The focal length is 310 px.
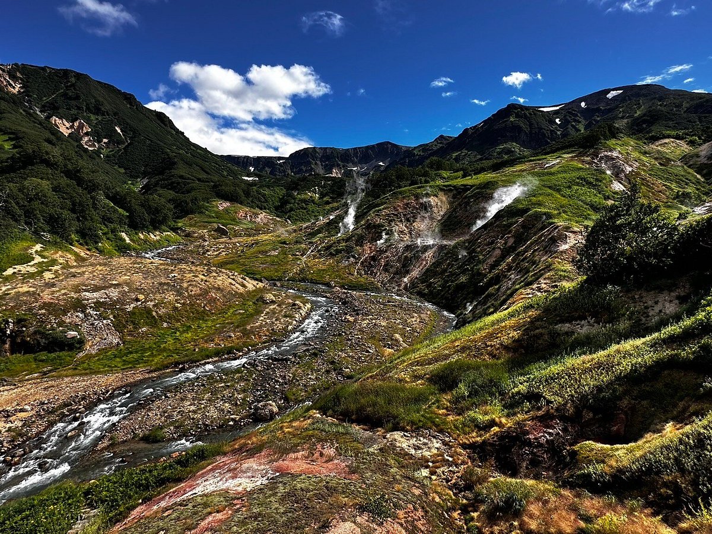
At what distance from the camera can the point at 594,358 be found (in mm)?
14898

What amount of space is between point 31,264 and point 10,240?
22.0ft

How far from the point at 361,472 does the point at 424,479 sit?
2.43 meters

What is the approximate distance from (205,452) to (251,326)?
28030mm

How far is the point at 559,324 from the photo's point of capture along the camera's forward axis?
68.8 feet

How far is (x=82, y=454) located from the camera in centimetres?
2200

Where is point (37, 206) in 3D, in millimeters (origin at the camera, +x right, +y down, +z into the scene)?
(-63378, -12109, 61969)

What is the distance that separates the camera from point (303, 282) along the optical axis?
76.5 meters

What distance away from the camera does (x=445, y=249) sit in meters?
73.9

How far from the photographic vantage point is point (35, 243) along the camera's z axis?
52.8 metres

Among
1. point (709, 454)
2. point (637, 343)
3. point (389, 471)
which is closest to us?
point (709, 454)

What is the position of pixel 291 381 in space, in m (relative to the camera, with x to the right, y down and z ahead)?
(-6.62, 11.70, 31.72)

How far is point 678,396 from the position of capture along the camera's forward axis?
34.5 ft

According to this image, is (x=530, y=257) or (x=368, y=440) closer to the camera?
(x=368, y=440)

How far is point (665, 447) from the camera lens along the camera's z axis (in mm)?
8531

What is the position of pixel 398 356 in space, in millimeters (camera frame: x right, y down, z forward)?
(4400, 9323, 32281)

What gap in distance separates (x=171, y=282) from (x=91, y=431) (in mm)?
31234

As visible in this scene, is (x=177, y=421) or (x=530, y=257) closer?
(x=177, y=421)

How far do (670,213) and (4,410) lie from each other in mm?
81971

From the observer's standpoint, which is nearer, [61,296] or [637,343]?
[637,343]

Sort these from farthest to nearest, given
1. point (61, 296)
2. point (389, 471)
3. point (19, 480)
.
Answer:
1. point (61, 296)
2. point (19, 480)
3. point (389, 471)

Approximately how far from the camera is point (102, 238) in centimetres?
7788

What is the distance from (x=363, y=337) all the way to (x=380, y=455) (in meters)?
29.7
